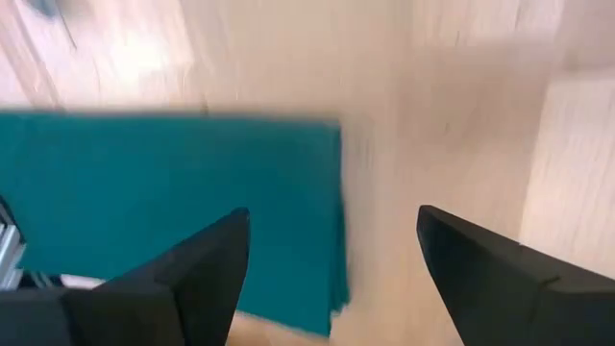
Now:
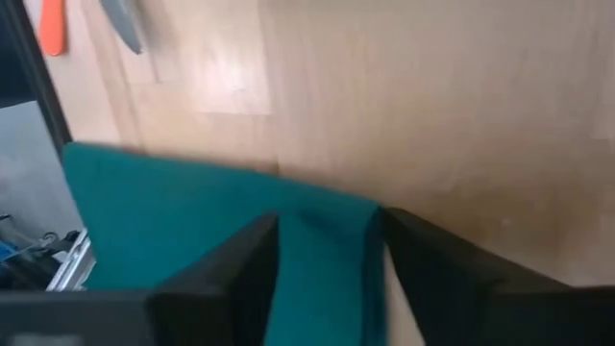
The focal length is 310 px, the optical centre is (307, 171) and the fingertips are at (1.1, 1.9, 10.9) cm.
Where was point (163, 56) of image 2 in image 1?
[76, 22]
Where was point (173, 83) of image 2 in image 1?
[90, 45]
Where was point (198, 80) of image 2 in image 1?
[118, 42]
